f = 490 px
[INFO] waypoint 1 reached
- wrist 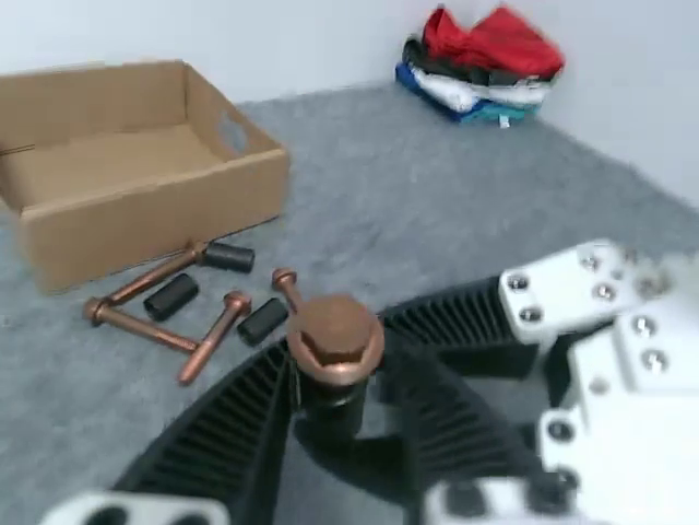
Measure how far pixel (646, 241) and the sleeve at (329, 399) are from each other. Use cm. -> 52.5 cm.
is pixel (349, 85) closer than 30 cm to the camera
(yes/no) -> No.
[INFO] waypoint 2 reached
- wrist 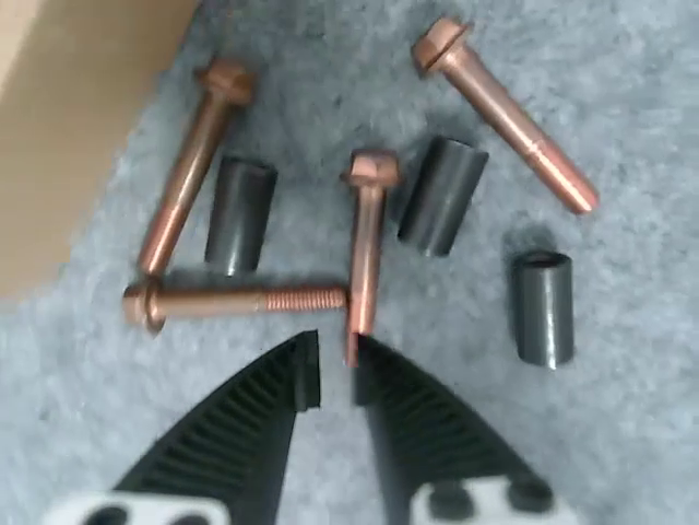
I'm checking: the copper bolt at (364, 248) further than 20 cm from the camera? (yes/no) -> No.
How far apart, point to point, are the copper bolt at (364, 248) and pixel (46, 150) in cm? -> 9.0 cm.
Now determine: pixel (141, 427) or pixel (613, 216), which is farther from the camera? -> Pixel (141, 427).
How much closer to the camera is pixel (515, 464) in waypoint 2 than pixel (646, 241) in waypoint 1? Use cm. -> 44.4 cm.
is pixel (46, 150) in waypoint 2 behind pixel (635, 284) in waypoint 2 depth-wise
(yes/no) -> No.
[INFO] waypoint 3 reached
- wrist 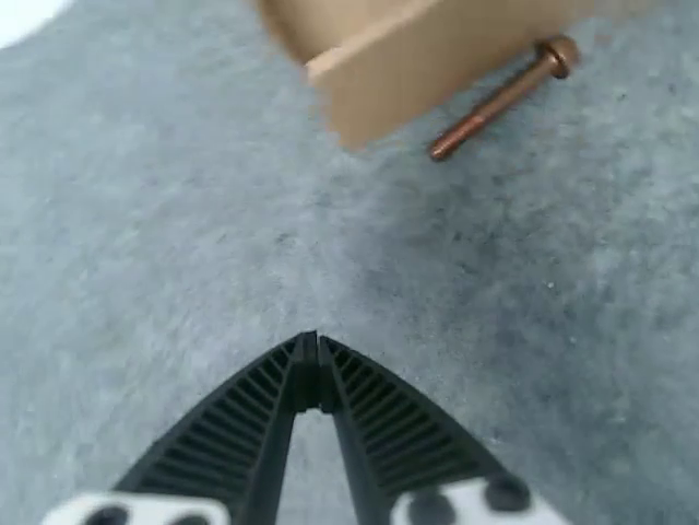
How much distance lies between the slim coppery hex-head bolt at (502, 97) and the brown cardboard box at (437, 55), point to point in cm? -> 3.8 cm.
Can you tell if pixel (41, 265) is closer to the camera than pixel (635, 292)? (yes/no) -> No.
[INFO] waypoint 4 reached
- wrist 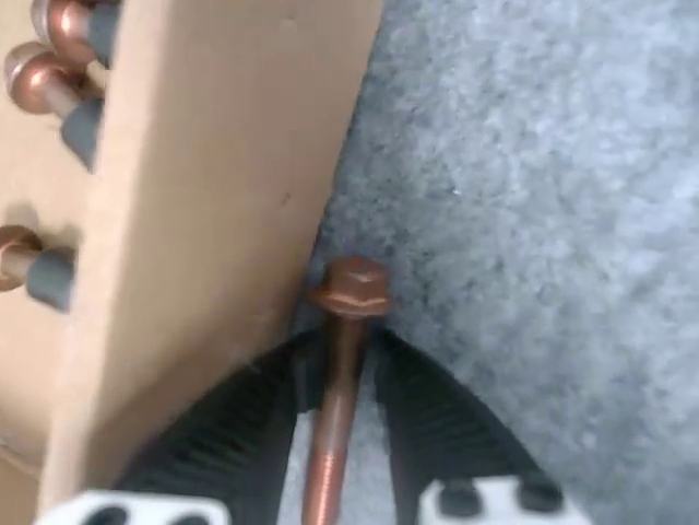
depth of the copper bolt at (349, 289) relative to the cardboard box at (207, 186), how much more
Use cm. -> 3.3 cm.
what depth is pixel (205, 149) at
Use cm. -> 7.1 cm.
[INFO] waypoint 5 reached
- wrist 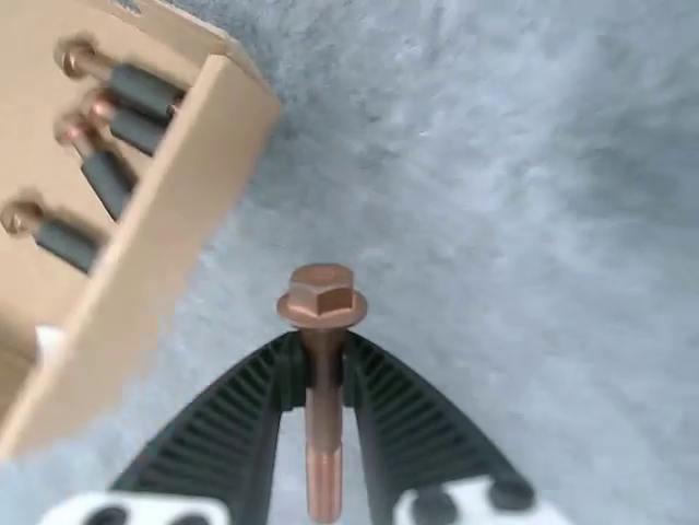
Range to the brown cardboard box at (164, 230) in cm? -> 20.1 cm.
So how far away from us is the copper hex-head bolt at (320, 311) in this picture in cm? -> 10.5 cm.
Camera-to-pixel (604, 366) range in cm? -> 21.8 cm.
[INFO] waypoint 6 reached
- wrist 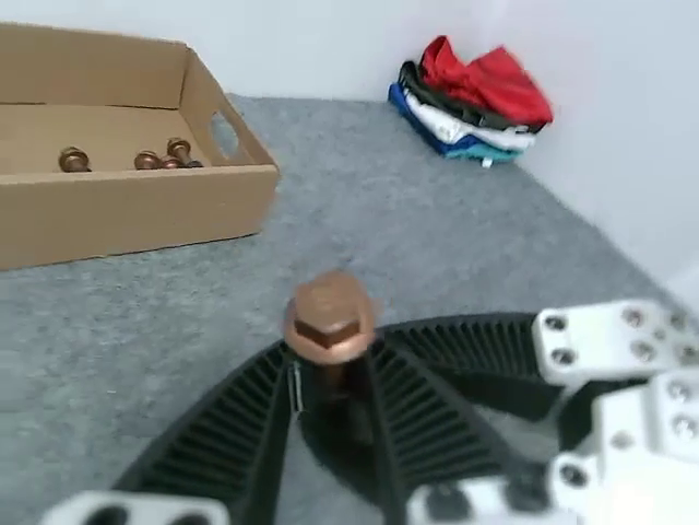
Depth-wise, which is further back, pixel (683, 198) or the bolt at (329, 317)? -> Pixel (683, 198).
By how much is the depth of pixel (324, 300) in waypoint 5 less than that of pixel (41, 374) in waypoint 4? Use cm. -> 6.0 cm.
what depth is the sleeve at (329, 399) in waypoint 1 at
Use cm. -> 11.0 cm.
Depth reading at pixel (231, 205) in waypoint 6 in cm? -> 35.8 cm.
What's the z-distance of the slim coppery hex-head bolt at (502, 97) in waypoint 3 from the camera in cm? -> 22.2 cm.
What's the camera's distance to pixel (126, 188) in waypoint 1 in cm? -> 31.3 cm.
